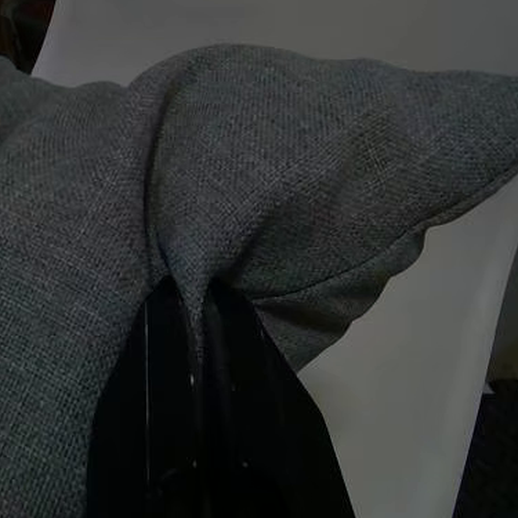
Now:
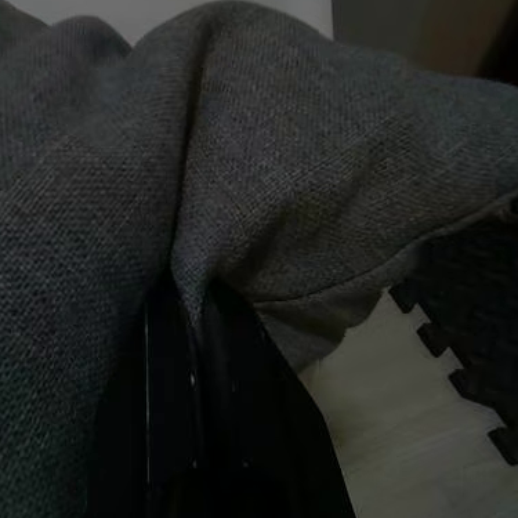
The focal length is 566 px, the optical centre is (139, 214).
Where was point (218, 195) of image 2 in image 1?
moved
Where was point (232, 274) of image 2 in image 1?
on the gripper
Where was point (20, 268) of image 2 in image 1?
moved
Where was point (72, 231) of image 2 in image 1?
moved
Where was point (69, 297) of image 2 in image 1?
moved
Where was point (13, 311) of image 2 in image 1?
moved
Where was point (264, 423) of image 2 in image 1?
on the gripper
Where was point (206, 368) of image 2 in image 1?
on the gripper
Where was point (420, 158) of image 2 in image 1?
moved
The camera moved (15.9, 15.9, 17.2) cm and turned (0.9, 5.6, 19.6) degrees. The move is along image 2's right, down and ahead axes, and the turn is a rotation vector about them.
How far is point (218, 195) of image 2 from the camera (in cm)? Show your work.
In image 1: it moved, so can't triangulate
Depth ≈ 10.0 cm
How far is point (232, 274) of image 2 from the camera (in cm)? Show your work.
In image 1: it moves with the camera, so can't triangulate
Depth ≈ 9.9 cm
